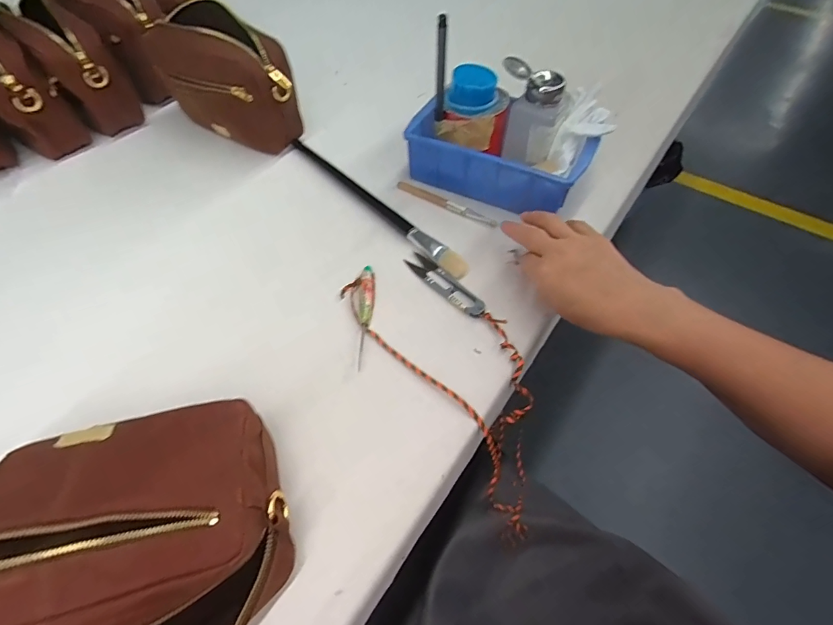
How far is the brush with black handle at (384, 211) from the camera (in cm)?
48.9
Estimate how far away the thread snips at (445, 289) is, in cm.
41.9
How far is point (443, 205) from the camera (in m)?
0.485
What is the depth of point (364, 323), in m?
0.396
